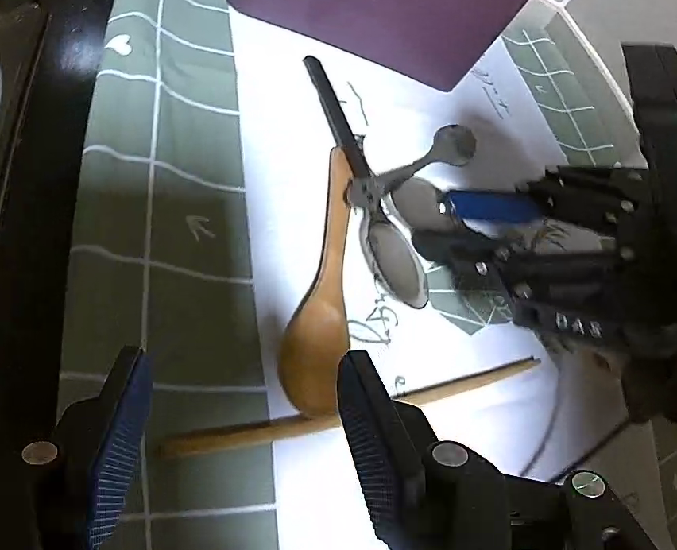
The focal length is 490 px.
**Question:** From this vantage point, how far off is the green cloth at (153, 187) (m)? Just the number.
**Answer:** 0.189

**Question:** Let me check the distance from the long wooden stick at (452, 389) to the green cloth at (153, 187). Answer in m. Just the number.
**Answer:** 0.165

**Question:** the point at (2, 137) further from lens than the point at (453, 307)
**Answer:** no

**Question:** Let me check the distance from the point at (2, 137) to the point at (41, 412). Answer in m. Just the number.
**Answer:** 0.117

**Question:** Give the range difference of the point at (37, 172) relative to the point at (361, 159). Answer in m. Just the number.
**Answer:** -0.091

